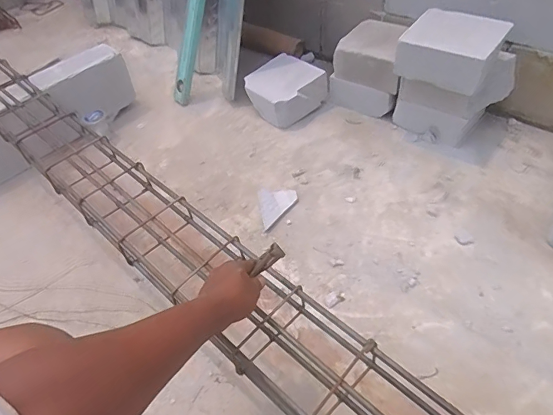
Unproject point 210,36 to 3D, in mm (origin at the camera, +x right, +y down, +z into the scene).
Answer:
(-253, -652, 1656)

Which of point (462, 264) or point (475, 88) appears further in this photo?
point (475, 88)

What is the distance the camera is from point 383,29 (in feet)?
4.799

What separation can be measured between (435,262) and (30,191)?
1194 millimetres

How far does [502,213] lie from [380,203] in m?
0.313

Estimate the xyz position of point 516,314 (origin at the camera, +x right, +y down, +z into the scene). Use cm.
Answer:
(51.6, 23.0, 93.5)

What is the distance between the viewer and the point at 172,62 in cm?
186.4

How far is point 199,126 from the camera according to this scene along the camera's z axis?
1518 mm

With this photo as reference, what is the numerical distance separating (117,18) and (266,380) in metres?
2.233

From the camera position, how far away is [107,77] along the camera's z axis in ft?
4.667

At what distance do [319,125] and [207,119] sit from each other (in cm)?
39.9

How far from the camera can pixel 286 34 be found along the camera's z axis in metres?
1.693

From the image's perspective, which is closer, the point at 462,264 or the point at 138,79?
the point at 462,264

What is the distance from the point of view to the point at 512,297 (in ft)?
3.172

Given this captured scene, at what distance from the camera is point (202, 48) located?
1651 mm

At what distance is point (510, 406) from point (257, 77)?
1165mm

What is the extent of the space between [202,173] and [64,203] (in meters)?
0.421

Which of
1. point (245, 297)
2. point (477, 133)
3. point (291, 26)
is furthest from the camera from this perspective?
point (291, 26)

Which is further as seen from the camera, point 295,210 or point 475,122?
point 475,122

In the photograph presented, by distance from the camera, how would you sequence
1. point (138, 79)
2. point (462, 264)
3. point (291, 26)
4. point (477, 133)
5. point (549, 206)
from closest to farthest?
point (462, 264) → point (549, 206) → point (477, 133) → point (291, 26) → point (138, 79)

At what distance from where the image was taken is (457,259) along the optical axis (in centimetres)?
103.7

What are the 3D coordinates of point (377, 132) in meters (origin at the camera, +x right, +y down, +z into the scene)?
(0.327, -0.244, 1.408)

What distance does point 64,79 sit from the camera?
137.7cm
